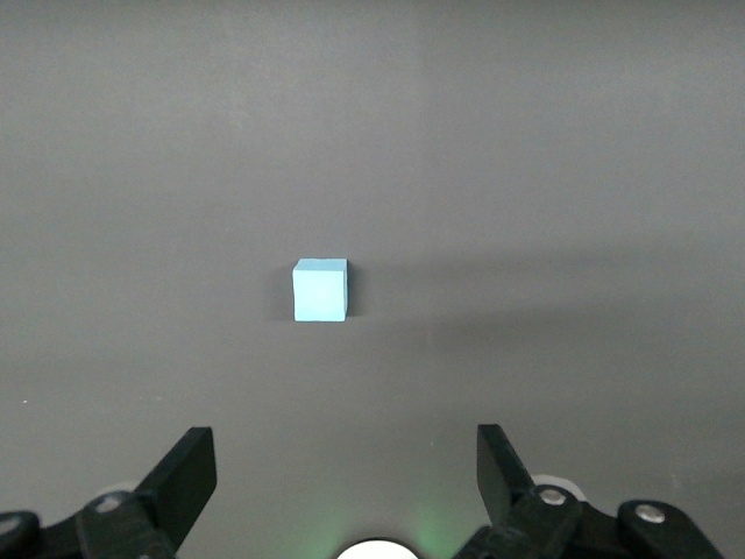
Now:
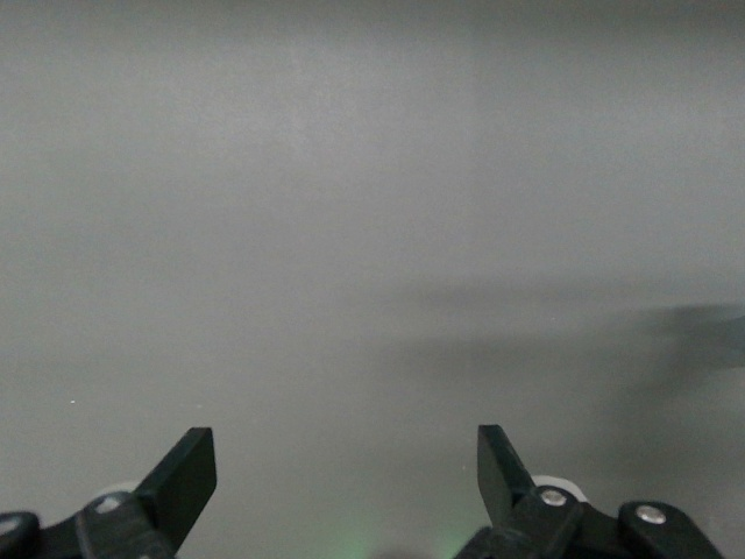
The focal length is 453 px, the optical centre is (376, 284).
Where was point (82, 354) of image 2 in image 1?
[30, 353]
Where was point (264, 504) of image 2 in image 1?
[234, 492]
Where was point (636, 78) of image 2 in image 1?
[586, 37]
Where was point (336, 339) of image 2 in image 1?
[295, 322]
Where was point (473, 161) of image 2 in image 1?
[423, 131]
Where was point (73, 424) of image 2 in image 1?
[28, 425]
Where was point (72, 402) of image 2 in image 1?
[25, 403]
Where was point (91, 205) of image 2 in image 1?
[23, 195]
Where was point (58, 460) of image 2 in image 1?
[16, 463]
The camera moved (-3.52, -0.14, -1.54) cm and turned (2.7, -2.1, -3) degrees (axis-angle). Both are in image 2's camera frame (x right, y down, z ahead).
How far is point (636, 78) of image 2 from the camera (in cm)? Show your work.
Same point in image 1: (586, 37)
Lens distortion: small
Without the rotation = (586, 37) rotated by (-2.7, 2.1, 3) degrees = (613, 71)
Shift in x = 613 - 636 = -23 px
Pixels from centre = 613 - 376 = 237 px
Depth = (focal length · move right - pixels from centre · move ahead) / shift = (453 · (-3.52) - 237 · (-1.54)) / (-23) = (-1594.56 - (-364.98)) / (-23) = -1229.58 / (-23) = 53.5 cm
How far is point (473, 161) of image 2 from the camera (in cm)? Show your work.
Same point in image 1: (423, 131)
Lens distortion: small
Without the rotation = (423, 131) rotated by (-2.7, 2.1, 3) degrees = (446, 157)
Shift in x = 446 - 473 = -27 px
Pixels from centre = 446 - 376 = 70 px
Depth = (focal length · move right - pixels from centre · move ahead) / shift = (453 · (-3.52) - 70 · (-1.54)) / (-27) = (-1594.56 - (-107.8)) / (-27) = -1486.76 / (-27) = 55.1 cm
